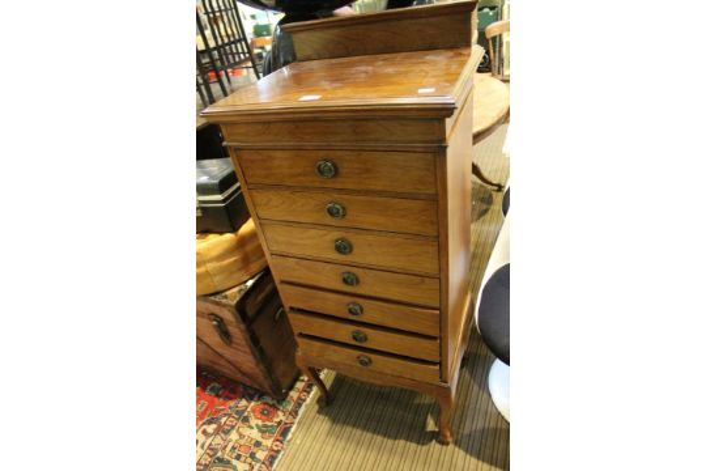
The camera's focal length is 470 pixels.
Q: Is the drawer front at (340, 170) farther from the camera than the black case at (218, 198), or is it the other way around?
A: the black case
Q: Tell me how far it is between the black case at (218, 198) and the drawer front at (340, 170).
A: 53.3 centimetres
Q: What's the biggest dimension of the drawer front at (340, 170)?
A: 43.1 centimetres
